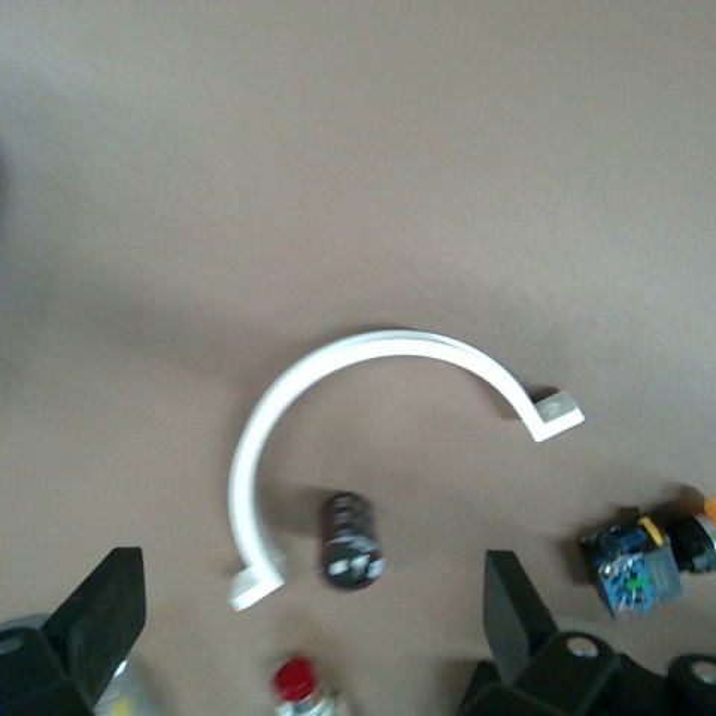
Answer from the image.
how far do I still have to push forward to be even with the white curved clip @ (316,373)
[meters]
~0.106 meters
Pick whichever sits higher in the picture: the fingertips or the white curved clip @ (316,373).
the white curved clip @ (316,373)
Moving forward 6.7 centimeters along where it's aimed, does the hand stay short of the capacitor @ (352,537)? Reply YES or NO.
YES
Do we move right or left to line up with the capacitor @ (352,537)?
right
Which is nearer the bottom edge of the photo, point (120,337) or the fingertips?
the fingertips
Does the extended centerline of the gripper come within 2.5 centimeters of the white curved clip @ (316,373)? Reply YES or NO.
NO
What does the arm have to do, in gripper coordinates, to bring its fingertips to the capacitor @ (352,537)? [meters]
0.011 meters right, 0.026 meters down and 0.099 meters forward
